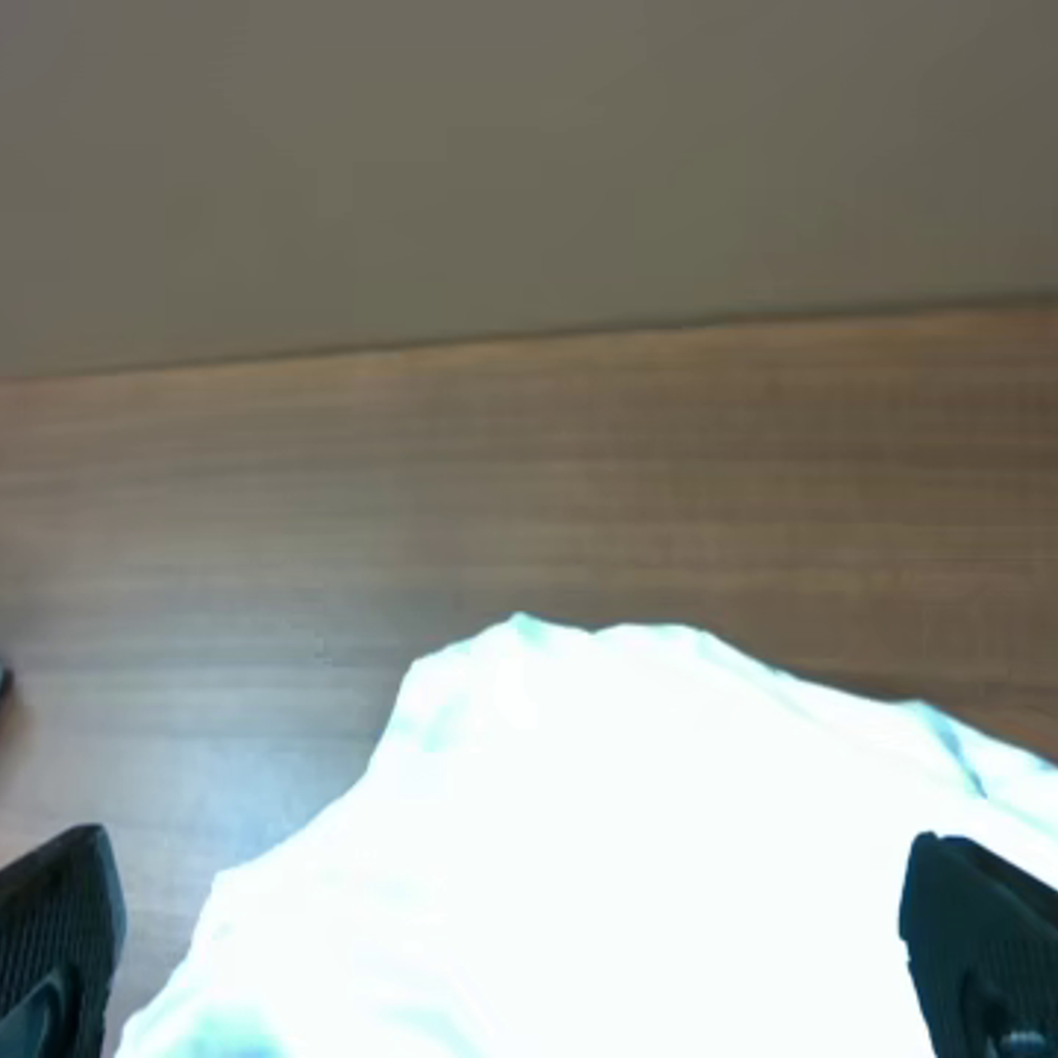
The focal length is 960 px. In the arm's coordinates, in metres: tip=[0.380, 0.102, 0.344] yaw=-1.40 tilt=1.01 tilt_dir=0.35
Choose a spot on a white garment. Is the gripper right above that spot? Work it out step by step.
White garment: pixel (595, 877)
Where the gripper would land: (769, 1054)
Error right in the picture ≈ -0.070 m
Error up in the picture ≈ 0.073 m
Picture right, in the arm's axes = (cos(yaw), sin(yaw)) = (cos(-1.40), sin(-1.40)) = (0.170, -0.985)
Picture up, in the arm's axes = (-sin(yaw), cos(yaw)) = (0.985, 0.170)
Move = error right · picture right + error up · picture up = -0.070 · (0.170, -0.985) + 0.073 · (0.985, 0.170) = (0.060, 0.081) m
Target = tip + move = (0.380, 0.102) + (0.060, 0.081) = (0.440, 0.183) m
Length of the move = √(0.060² + 0.081²) = 0.101 m
Lined up (within 0.02 m)? 0.101 ≥ 0.02, so no
